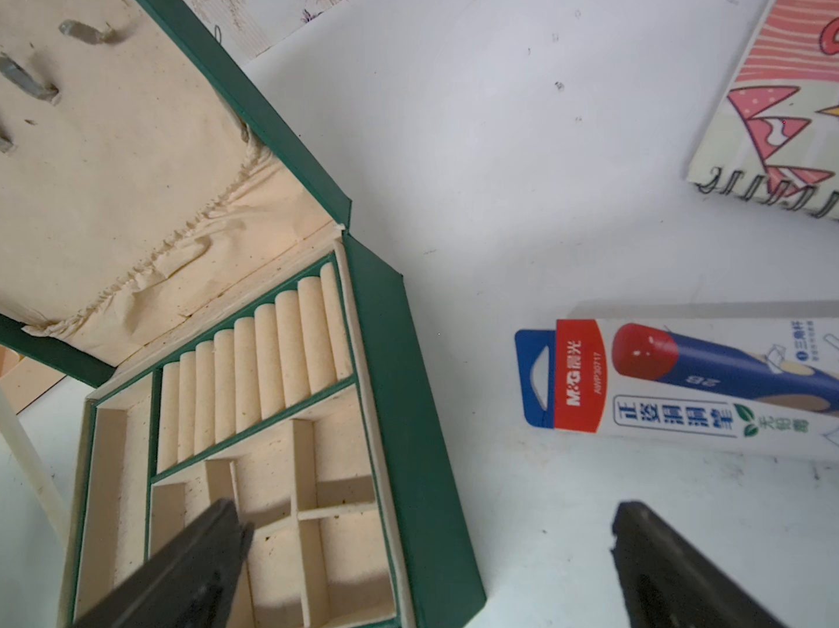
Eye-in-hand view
[request] Tell me the distance from the camera to the lid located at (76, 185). Report lengths in centimeters. Answer in JSON.
[reply] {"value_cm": 20.4}
[request] how far forward must the claw go to be level with the box located at (127, 204)
Report lengths in centimeters. Answer in JSON.
[reply] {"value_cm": 14.8}
[request] how far left right up down to get on the lid
Report lengths in centimeters. Answer in JSON. Use signs: + is right and up.
[reply] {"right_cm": -18.1, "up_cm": 4.6}
[request] What lateral offset do the fingertips have to make up to be aligned with the box located at (127, 204) in centimeters? Answer in JSON. Use signs: + is right.
[reply] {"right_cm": -16.2}
